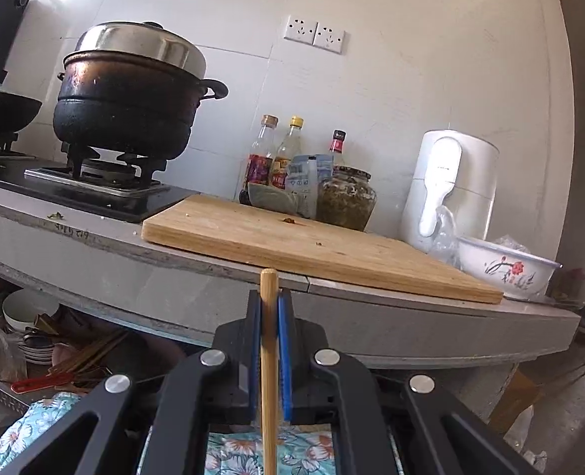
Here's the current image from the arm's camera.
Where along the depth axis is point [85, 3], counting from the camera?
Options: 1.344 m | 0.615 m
0.615 m

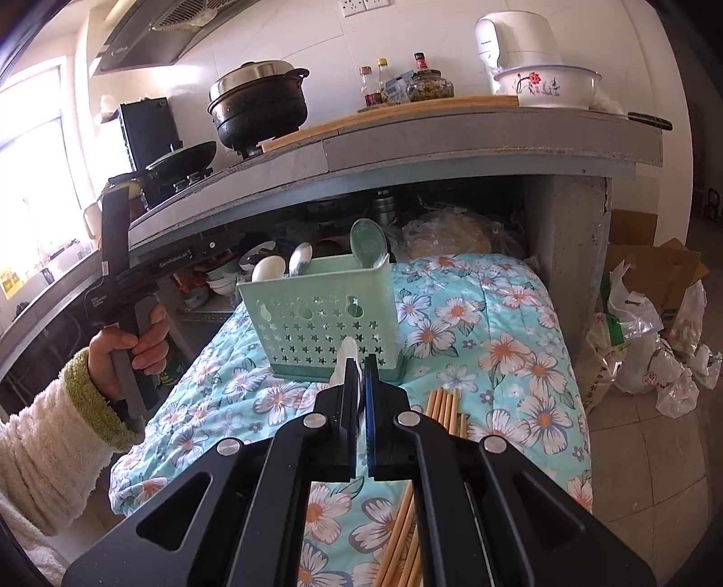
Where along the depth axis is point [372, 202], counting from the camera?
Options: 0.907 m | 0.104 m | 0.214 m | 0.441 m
0.907 m

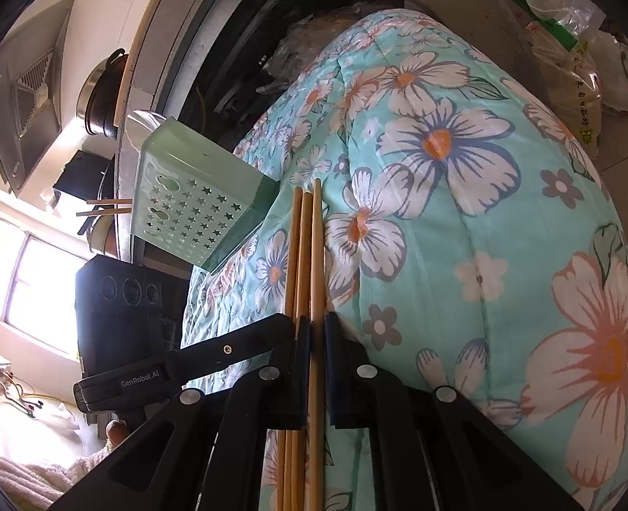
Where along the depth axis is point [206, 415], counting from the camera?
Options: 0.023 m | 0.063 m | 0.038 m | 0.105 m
0.063 m

